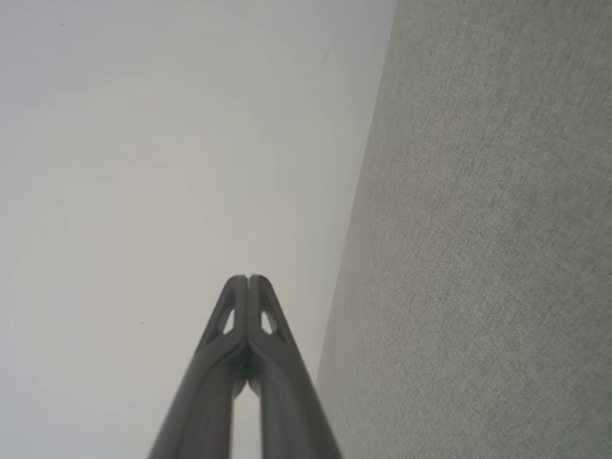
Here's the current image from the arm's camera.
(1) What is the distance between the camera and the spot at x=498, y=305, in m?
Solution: 0.178 m.
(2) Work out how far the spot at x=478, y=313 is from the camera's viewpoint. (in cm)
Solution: 19.0 cm.
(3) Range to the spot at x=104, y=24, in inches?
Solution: 16.6 in.
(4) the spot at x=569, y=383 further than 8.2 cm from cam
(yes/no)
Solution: Yes.
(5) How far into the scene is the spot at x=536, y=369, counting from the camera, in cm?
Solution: 15.9 cm.
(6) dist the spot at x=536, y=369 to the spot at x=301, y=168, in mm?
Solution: 434 mm.
